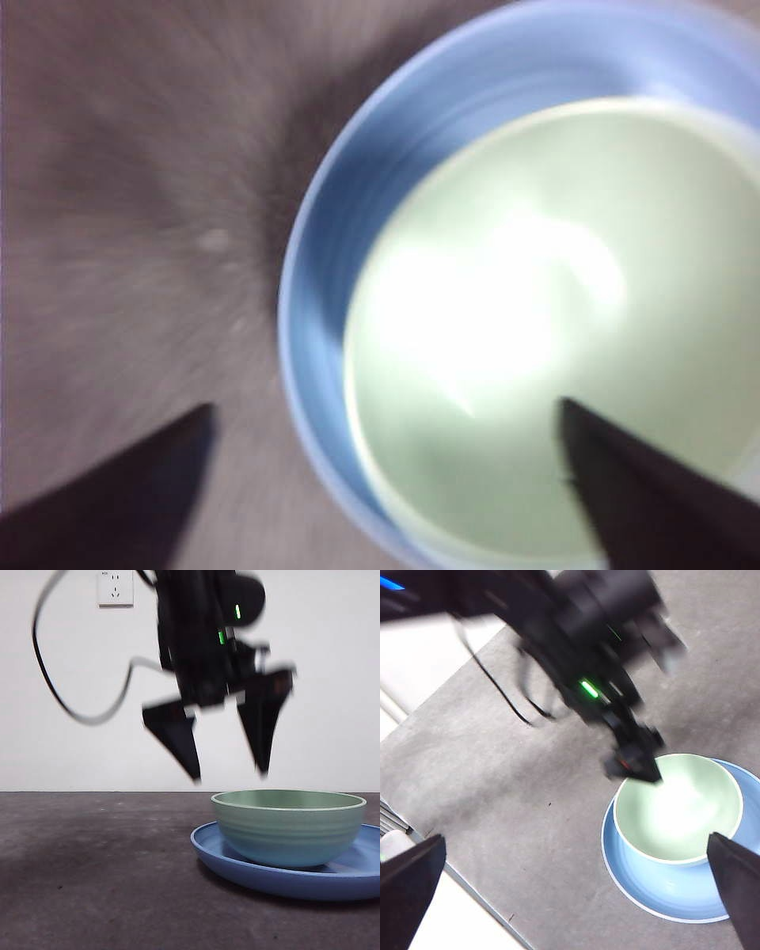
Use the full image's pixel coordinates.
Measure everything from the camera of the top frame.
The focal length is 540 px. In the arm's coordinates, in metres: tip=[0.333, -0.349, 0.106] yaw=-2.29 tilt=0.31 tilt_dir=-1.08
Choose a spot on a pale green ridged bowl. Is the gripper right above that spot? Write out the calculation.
Pale green ridged bowl: pixel (558, 334)
Where the gripper would land: (377, 374)
Error right in the picture ≈ 0.069 m
Error up in the picture ≈ 0.006 m
Picture right, in the arm's axes = (cos(yaw), sin(yaw)) = (cos(-2.29), sin(-2.29)) = (-0.659, -0.752)
Picture up, in the arm's axes = (-sin(yaw), cos(yaw)) = (0.752, -0.659)
Move = error right × picture right + error up × picture up = 0.069 × (-0.659, -0.752) + 0.006 × (0.752, -0.659) = (-0.041, -0.056) m
Target = tip + move = (0.333, -0.349) + (-0.041, -0.056) = (0.292, -0.405) m
Distance to move = √((-0.041)² + (-0.056)²) = 0.069 m
Lined up (within 0.02 m)? 0.069 ≥ 0.02, so no
